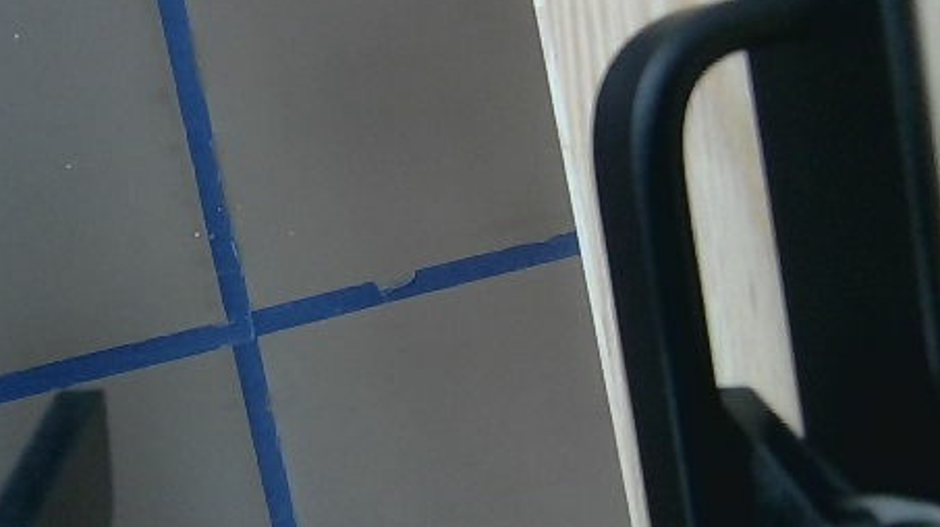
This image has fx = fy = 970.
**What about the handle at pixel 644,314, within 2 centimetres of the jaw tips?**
No.

